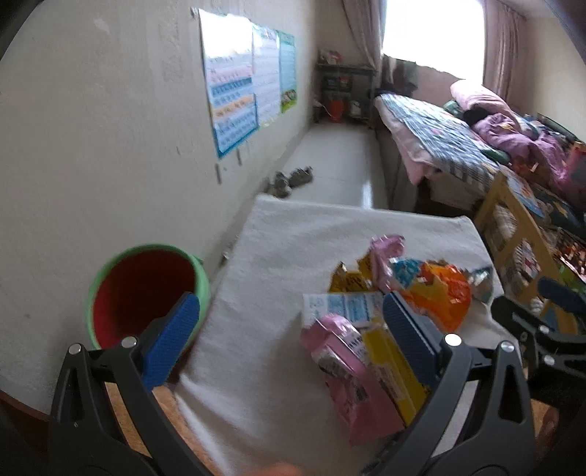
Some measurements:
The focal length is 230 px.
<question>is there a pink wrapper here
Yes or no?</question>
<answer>yes</answer>
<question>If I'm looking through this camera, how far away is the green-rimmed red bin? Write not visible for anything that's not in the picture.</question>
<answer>approx. 38.8 cm</answer>
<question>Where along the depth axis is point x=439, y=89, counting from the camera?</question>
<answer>approx. 197.6 cm</answer>
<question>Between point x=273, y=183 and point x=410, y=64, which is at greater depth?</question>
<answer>point x=410, y=64</answer>
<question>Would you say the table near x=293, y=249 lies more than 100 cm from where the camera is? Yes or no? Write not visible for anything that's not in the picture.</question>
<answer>no</answer>
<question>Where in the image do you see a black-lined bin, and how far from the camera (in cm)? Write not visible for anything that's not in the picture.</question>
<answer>not visible</answer>
